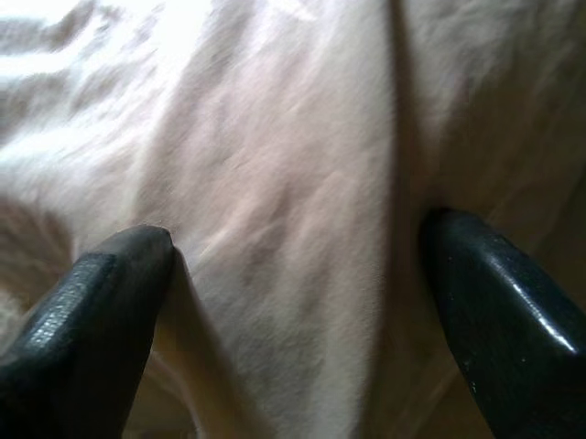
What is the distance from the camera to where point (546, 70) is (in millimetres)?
94

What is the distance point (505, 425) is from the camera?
66 millimetres

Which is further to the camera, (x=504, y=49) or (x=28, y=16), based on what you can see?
(x=28, y=16)

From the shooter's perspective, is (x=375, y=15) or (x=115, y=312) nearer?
(x=115, y=312)

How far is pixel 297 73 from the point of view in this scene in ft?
0.315

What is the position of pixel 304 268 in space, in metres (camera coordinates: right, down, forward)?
(0.003, 0.014, 0.092)

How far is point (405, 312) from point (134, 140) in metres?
0.086

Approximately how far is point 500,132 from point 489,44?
0.072 ft

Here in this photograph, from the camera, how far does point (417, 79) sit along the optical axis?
0.089 meters

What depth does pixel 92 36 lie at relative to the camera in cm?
12.5

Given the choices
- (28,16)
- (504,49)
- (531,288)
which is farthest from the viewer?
(28,16)

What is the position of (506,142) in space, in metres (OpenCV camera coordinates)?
(0.057, -0.019, 0.097)

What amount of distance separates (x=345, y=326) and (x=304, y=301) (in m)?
0.012

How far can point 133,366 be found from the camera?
75mm

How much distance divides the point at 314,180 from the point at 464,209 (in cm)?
3.9

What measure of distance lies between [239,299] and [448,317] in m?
0.049

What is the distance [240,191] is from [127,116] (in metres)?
0.042

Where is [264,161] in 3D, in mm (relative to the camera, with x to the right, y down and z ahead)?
(-8, -14, 97)

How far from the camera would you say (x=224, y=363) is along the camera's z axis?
92 millimetres

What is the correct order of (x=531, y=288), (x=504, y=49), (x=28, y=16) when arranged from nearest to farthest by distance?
(x=531, y=288) → (x=504, y=49) → (x=28, y=16)

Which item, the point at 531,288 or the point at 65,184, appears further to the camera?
the point at 65,184

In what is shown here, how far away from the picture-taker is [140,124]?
104 millimetres

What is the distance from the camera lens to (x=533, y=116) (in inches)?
3.86
